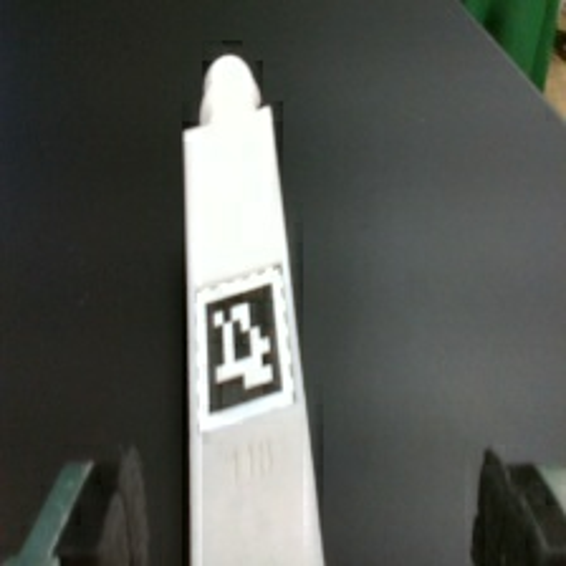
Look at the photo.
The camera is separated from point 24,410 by 14.4 centimeters.
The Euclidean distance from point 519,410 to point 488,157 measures 6.3 centimeters.
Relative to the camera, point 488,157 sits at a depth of 16.5 centimeters.
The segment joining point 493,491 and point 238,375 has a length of 6.1 centimeters.
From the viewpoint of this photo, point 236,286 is 11.7 centimeters away.
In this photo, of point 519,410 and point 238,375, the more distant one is point 519,410.
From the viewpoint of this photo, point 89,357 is 14.9 centimeters away.
